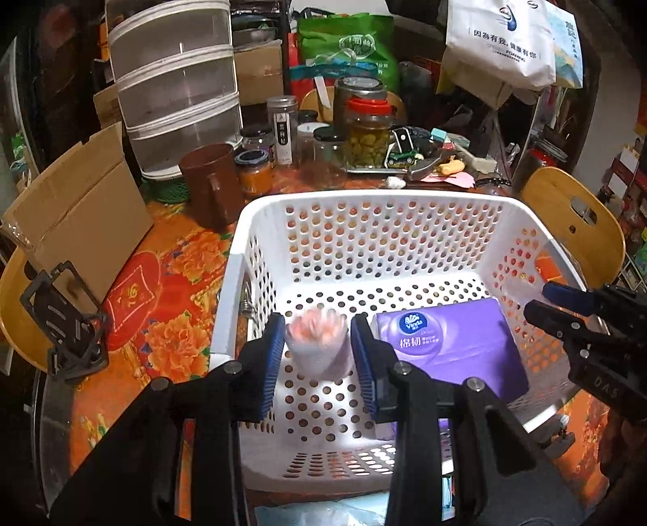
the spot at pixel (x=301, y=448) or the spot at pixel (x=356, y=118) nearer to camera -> That would be the spot at pixel (x=301, y=448).
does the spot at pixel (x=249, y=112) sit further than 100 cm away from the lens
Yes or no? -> no
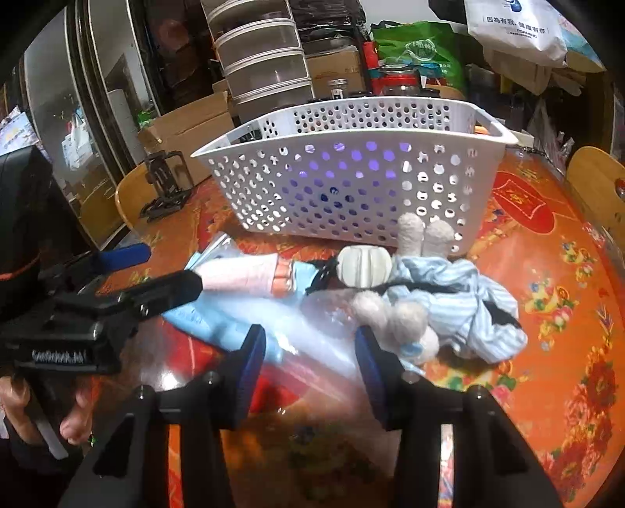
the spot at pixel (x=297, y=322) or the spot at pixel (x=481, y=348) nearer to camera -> That would be the spot at pixel (x=481, y=348).
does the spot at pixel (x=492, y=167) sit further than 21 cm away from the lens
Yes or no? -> no
